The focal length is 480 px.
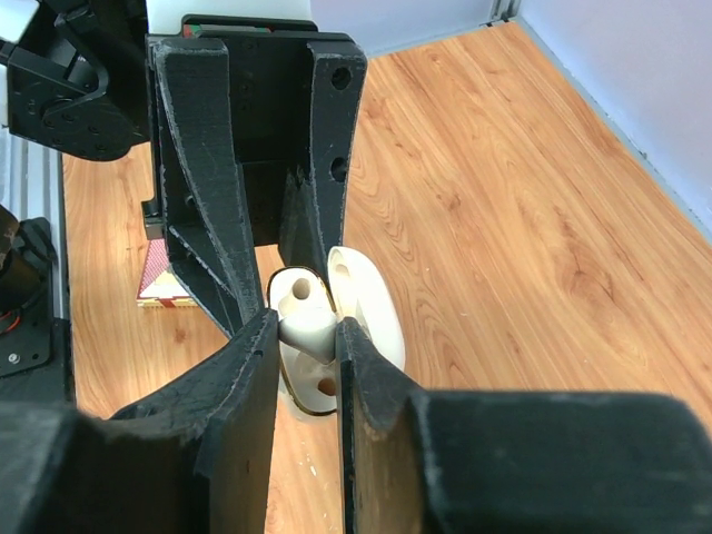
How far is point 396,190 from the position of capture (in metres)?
0.597

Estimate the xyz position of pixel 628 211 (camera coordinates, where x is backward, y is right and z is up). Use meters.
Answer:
(-0.580, 0.320, 0.065)

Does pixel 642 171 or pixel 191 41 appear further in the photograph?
pixel 642 171

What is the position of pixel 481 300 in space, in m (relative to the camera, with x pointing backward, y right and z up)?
(-0.523, 0.134, -0.037)

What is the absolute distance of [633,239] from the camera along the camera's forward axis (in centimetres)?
56.1

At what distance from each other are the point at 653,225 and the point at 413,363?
0.331 metres

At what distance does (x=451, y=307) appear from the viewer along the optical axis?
0.519 meters

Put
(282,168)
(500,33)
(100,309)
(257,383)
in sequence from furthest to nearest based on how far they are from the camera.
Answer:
(500,33) > (100,309) > (282,168) > (257,383)

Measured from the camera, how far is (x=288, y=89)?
0.574 feet

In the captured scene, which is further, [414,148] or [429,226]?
[414,148]

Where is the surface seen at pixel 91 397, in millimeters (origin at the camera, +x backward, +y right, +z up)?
(-471, -270, -134)

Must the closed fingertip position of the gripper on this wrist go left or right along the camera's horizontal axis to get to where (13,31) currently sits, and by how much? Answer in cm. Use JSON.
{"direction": "left", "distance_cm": 15.5}

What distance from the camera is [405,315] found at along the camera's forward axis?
51.6 centimetres

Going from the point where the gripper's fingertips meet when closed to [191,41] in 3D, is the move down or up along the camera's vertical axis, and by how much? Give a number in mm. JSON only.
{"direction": "up", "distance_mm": 87}

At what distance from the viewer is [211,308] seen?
0.190m

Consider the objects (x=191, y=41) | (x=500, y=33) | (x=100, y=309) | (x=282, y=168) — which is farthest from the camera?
(x=500, y=33)

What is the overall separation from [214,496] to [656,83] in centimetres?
68.8

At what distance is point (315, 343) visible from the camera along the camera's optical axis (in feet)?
0.498

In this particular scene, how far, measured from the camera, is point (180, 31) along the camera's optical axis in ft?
0.518

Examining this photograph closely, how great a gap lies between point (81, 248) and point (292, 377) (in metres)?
0.517

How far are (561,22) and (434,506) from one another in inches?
32.19

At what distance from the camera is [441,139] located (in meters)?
0.638

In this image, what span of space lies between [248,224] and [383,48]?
0.708 meters

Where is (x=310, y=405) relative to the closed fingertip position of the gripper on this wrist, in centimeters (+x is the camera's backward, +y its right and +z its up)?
(-0.2, 0.1, -2.7)

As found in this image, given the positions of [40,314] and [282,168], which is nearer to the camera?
[282,168]

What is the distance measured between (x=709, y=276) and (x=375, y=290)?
537 mm

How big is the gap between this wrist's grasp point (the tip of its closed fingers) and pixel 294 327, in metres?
0.007
